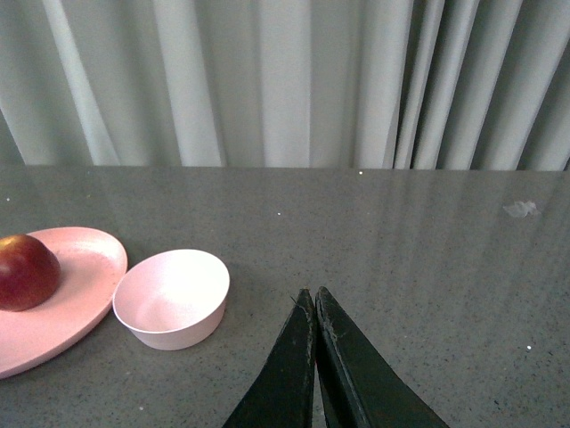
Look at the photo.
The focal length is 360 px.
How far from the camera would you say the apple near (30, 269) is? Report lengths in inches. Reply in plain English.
The depth of the apple near (30, 269) is 15.1 in.

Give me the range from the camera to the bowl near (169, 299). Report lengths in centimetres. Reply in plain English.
Along the camera's viewing axis, the bowl near (169, 299) is 41.0 cm out.

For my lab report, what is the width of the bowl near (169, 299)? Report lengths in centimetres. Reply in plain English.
The width across the bowl near (169, 299) works out to 11.8 cm.

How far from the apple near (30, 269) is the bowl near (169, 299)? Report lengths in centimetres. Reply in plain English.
A straight line from the bowl near (169, 299) to the apple near (30, 269) would be 15.2 cm long.

